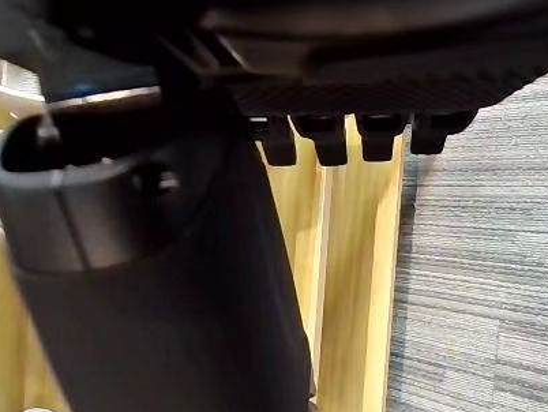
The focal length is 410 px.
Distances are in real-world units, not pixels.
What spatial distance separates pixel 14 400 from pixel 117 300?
450 millimetres

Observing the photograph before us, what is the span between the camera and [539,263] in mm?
511

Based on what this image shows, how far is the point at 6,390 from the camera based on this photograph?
40.0cm

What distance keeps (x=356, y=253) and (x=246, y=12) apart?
0.553 meters

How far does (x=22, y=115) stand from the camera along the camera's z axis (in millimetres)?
290

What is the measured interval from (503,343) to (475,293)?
7.7 cm

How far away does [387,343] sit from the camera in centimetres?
56.6

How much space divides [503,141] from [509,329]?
0.875 feet

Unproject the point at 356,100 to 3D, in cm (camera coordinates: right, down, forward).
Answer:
(1.4, -1.7, 6.7)

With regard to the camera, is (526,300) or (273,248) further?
(526,300)

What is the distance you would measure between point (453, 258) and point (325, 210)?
28.4 centimetres

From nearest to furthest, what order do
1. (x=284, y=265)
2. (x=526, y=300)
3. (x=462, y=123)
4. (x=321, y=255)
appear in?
(x=284, y=265), (x=462, y=123), (x=321, y=255), (x=526, y=300)

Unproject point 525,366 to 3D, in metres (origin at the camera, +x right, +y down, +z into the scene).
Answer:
(0.344, 0.220, 0.514)

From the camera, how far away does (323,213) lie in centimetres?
41.6

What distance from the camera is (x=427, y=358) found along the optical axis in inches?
23.65

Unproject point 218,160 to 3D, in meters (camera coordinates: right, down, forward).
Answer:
(-0.007, -0.006, 0.053)

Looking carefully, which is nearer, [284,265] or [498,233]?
[284,265]

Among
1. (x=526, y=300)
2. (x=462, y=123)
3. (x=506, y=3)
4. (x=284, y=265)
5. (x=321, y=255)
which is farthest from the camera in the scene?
(x=526, y=300)

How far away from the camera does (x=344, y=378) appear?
57.4 cm

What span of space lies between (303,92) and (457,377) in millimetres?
635

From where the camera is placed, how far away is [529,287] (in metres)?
0.517

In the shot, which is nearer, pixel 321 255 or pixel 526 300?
pixel 321 255

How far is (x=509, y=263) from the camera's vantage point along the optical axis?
1.759ft
